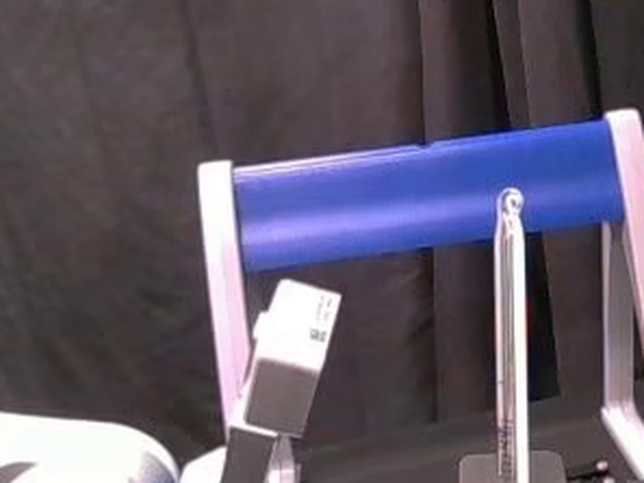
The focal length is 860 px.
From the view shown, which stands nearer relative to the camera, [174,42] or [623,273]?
[623,273]

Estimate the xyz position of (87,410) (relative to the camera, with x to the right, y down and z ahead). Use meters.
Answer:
(-0.359, 0.262, 1.435)

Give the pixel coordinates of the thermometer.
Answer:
(510, 397)

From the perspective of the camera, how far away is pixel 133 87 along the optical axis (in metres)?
1.303

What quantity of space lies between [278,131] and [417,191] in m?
0.708

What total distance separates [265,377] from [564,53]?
0.681m

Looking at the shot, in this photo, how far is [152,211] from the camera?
4.381 feet

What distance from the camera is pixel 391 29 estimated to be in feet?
3.739

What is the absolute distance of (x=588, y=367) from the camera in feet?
3.122

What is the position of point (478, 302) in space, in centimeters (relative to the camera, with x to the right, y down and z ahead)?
(20.4, 7.9, 110.7)

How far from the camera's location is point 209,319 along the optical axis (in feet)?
4.415

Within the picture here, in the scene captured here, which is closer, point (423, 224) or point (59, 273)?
point (423, 224)

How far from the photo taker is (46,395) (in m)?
1.450

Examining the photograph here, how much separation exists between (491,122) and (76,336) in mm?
742

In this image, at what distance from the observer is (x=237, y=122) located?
1.269 m

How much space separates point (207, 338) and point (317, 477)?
0.648 m

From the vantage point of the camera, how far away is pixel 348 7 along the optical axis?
46.39 inches

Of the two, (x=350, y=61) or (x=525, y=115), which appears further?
(x=350, y=61)
